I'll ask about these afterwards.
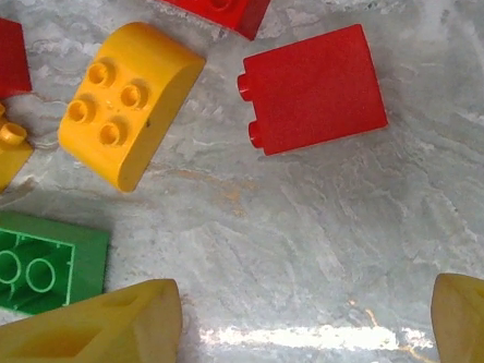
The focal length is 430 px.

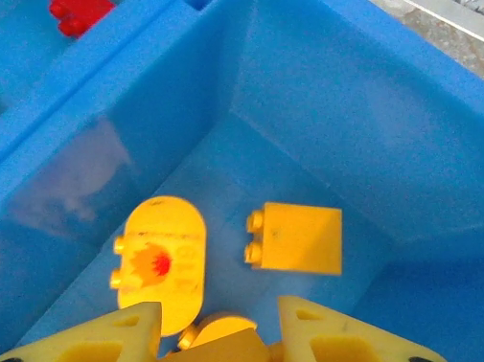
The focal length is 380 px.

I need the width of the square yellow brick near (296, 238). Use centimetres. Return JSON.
{"result_cm": 3.1}
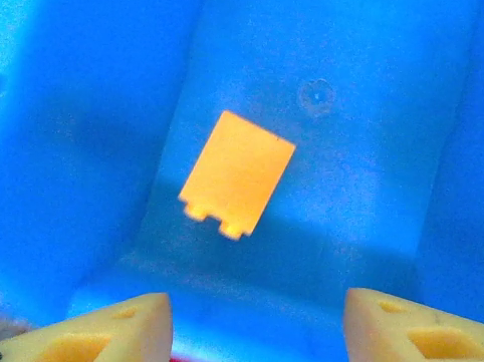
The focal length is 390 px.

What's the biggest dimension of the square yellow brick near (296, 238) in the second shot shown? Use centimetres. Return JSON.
{"result_cm": 4.3}
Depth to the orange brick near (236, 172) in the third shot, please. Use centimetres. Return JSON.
{"result_cm": 14.9}
